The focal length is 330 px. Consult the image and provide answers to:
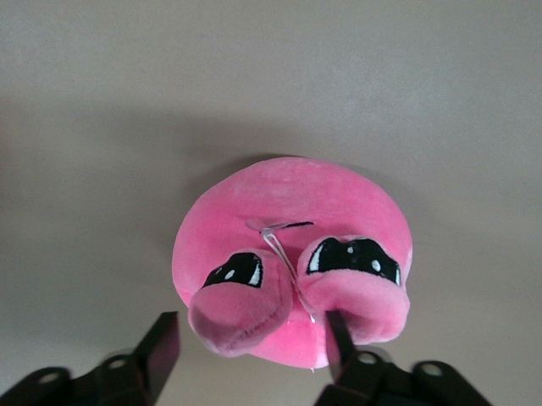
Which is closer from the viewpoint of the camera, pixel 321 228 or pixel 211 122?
pixel 321 228

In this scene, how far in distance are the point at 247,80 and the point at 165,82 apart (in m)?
0.075

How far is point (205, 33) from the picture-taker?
0.285m

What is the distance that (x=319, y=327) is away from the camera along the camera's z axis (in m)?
0.187

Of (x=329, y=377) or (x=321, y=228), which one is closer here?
(x=321, y=228)

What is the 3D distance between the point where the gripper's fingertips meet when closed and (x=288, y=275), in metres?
0.030

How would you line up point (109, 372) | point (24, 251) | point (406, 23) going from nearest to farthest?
point (109, 372), point (406, 23), point (24, 251)

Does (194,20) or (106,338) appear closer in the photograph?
(194,20)

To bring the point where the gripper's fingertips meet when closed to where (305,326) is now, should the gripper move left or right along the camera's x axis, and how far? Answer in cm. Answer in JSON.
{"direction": "right", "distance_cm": 2.9}

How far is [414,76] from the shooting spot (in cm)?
28.7

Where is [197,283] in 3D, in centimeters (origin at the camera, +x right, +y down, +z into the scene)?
(-4.8, 5.1, 21.0)

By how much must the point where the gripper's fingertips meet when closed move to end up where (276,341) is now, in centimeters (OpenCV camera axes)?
(1.3, 2.3, 3.3)

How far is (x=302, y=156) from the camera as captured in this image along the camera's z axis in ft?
1.017

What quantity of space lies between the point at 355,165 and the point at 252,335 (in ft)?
0.689

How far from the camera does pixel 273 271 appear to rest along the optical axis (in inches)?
6.43

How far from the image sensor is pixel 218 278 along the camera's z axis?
0.531 feet

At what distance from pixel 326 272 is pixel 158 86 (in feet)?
0.788

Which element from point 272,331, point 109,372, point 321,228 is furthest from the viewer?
point 321,228

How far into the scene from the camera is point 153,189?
32.6 cm

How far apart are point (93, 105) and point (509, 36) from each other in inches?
14.70

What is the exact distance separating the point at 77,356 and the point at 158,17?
384mm

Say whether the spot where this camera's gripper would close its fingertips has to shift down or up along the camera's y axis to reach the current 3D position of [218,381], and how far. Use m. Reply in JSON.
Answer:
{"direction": "down", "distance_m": 0.151}

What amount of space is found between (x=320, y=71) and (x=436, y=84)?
103mm

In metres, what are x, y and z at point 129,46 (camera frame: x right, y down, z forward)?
(-0.128, -0.141, 0.291)

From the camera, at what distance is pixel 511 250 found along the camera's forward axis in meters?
0.326

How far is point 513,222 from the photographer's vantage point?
1.045 feet

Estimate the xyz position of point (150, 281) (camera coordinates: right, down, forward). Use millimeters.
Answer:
(-133, 84, 355)
